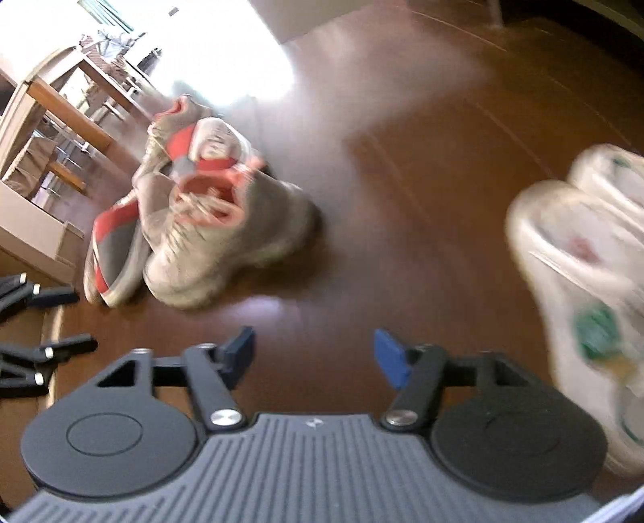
The camera is separated from the surface at (508, 223) by 8.7 inches.
The z-distance from the camera to the surface at (179, 93) is 34.4 inches.
When the surface at (332, 57) and the surface at (258, 428) are compared by camera distance, the farther is the surface at (332, 57).
